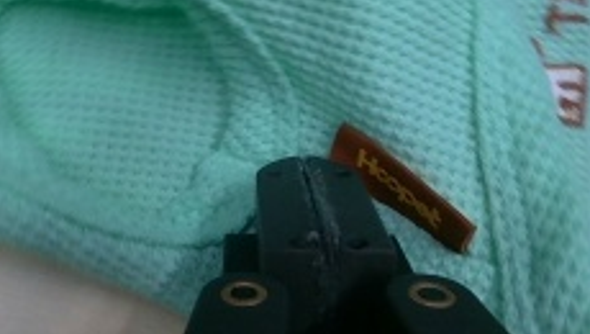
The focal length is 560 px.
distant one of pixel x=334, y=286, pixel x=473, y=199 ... pixel x=473, y=199
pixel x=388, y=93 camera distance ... 0.099 metres
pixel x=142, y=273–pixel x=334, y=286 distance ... 0.031 metres
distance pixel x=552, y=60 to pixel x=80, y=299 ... 0.109 metres
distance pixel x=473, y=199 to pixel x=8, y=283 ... 0.086 metres
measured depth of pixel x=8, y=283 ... 0.100 metres
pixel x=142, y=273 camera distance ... 0.086 metres
